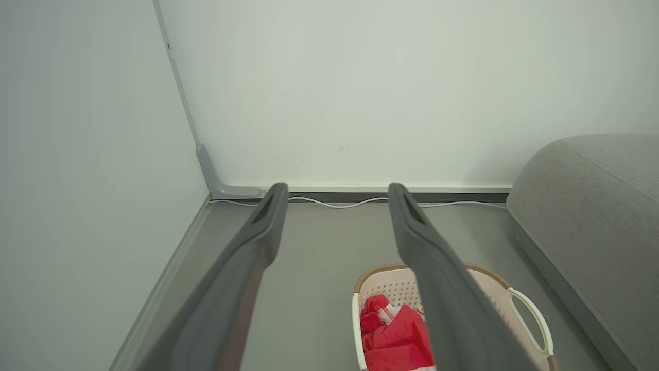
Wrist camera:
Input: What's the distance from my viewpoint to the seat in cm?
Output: 41.6 cm
